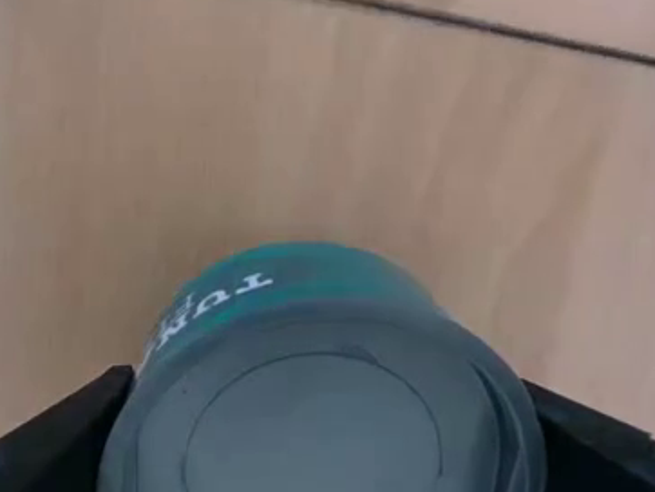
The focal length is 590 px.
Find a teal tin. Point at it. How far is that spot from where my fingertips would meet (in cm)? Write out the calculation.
Where the fingertips would meet: at (311, 388), depth ≈ 10.9 cm
Teal tin: at (321, 482), depth ≈ 9.4 cm
Forward = object depth − fingertip depth = 9.4 − 10.9 = -1.5 cm
Right of the fingertips ≈ 0.0 cm
Down from the fingertips ≈ 1.3 cm
Total distance = √(forward² + right² + down²) = √((-1.5)² + 0.0² + 1.3²) = 2.0 cm
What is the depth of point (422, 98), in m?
0.135
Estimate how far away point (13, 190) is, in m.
0.124
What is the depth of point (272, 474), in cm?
9.3
